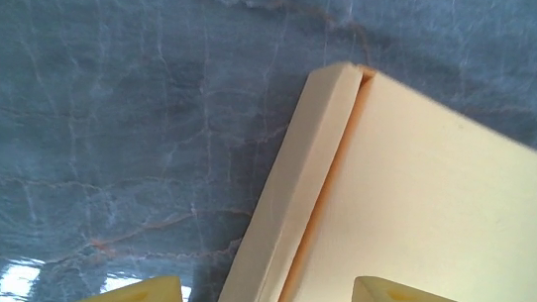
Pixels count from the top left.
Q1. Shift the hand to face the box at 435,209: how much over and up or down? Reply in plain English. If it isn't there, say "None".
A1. Lining the jaws up with the box at 435,209 requires a translation of 2.0 in to the right and 0.2 in up.

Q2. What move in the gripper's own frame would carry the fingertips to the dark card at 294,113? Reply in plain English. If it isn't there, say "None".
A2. None

